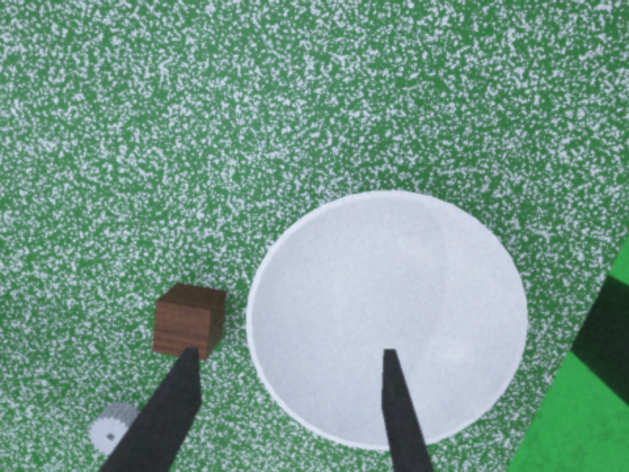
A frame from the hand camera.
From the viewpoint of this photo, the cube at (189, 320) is 251 millimeters away.
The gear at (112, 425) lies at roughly 291 millimeters from the camera.
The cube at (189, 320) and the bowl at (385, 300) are 122 millimeters apart.
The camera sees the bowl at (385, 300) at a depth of 270 millimeters.
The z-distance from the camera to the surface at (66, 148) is 268 millimeters.
